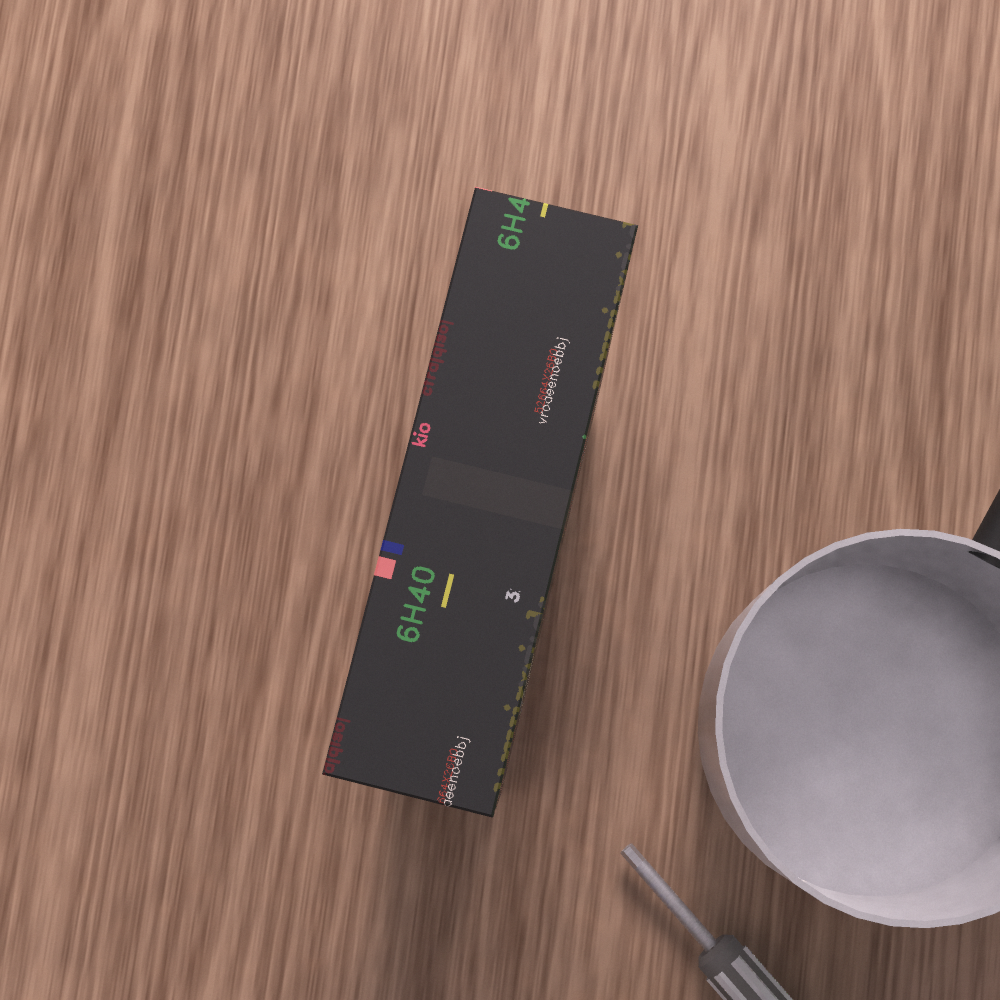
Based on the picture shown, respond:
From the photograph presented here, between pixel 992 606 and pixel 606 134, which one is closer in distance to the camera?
pixel 992 606

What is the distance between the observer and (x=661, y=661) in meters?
0.829

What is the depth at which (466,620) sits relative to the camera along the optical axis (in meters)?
0.528

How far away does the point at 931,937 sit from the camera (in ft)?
2.652

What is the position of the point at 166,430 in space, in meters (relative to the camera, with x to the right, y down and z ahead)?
(-0.166, -0.035, 0.848)

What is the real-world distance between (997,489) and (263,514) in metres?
0.363

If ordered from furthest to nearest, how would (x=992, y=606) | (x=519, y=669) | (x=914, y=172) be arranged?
1. (x=914, y=172)
2. (x=992, y=606)
3. (x=519, y=669)

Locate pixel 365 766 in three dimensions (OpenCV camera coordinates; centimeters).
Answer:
(-4.1, 8.2, 52.2)

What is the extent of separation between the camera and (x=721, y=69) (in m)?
0.873

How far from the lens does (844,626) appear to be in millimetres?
826

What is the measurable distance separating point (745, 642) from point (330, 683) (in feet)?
0.666

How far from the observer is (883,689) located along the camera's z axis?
2.696ft

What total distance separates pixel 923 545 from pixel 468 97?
0.326 metres

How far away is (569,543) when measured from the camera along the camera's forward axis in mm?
838

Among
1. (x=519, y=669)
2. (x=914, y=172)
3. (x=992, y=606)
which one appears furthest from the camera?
(x=914, y=172)

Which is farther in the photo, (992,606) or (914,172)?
(914,172)

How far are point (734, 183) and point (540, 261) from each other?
1.138ft

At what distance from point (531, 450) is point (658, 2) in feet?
1.397

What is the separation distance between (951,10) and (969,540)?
304 mm

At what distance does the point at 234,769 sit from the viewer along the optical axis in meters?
0.823

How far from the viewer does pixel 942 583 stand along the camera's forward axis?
2.719 feet

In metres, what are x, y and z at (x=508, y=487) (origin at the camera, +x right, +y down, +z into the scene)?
(0.003, -0.004, 0.534)
